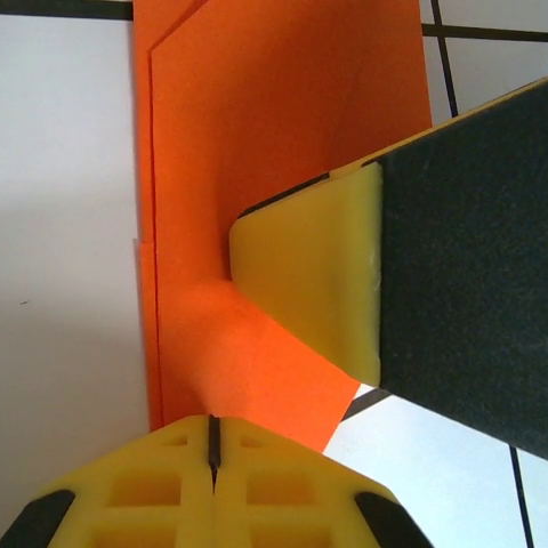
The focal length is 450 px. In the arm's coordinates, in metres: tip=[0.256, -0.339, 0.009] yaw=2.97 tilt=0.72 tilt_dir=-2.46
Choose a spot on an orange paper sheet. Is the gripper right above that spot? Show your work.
Orange paper sheet: pixel (264, 94)
Going straight down, the gripper lands at: (206, 436)
Error right in the image ≈ 0.013 m
Error up in the image ≈ 0.077 m
Image right, in the arm's axes = (cos(yaw), sin(yaw)) = (cos(2.97), sin(2.97)) = (-0.985, 0.171)
Image up, in the arm's axes = (-sin(yaw), cos(yaw)) = (-0.171, -0.985)
Move = error right × image right + error up × image up = 0.013 × (-0.985, 0.171) + 0.077 × (-0.171, -0.985) = (-0.026, -0.074) m
Goal = tip + move = (0.256, -0.339) + (-0.026, -0.074) = (0.230, -0.413) m
Length of the move = √((-0.026)² + (-0.074)²) = 0.078 m
Lined up (within 0.02 m)? 0.078 ≥ 0.02, so no
